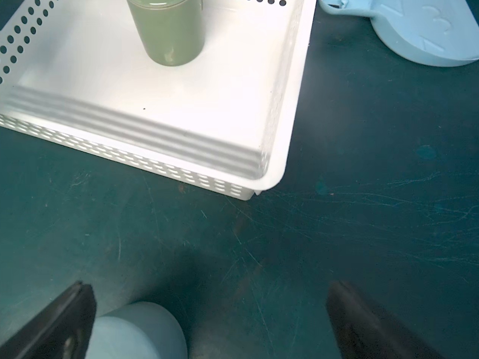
[INFO] jaw tips to the basket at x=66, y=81 forward along the gripper's axis (mm): 264
[INFO] jaw tips to the dustpan forward along the gripper's axis (mm): 320
[INFO] the dustpan left-right relation to gripper: right
[INFO] gripper aim correction toward the basket (mm): 183 left; 26 up
